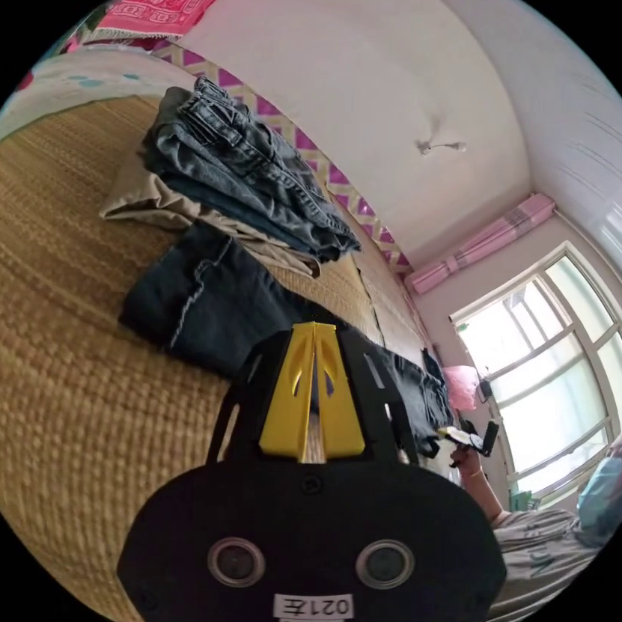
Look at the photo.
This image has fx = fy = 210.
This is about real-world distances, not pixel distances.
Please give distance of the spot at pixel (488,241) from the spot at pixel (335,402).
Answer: 2.6 meters
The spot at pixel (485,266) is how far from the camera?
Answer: 1.8 meters
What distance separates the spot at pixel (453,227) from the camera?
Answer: 1.9 meters
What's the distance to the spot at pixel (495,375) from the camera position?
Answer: 1.4 meters
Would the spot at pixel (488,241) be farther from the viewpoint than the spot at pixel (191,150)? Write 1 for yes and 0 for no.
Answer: 1
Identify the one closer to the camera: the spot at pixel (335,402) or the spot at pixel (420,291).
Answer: The spot at pixel (335,402)
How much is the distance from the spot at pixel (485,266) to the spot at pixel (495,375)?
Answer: 1.1 meters
